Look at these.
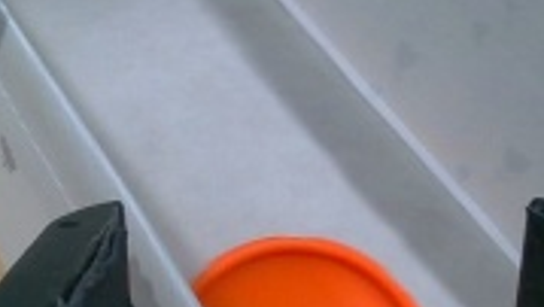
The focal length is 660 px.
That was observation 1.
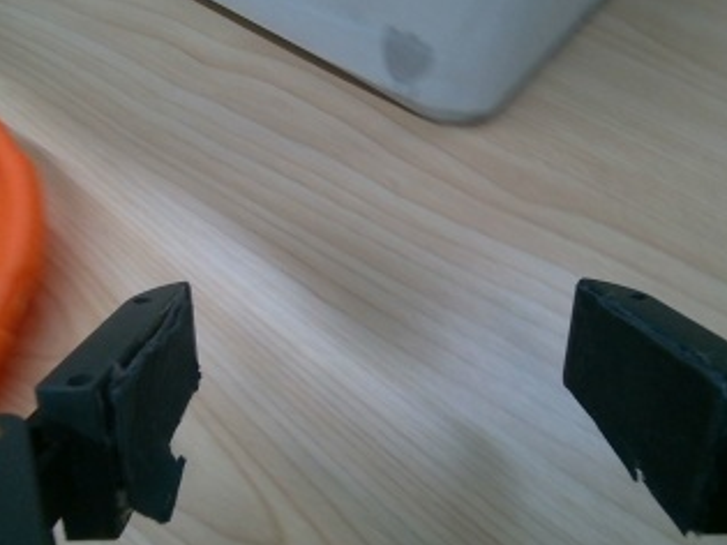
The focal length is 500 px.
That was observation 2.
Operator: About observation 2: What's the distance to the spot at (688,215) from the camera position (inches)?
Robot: about 6.4 inches
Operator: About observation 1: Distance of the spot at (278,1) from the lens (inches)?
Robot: about 20.2 inches
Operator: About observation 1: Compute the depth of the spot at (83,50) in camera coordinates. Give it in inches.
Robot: about 17.5 inches
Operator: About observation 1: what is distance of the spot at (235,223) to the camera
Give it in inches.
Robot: about 15.2 inches
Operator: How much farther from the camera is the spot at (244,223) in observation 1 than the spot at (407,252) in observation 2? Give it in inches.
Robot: 9.2 inches
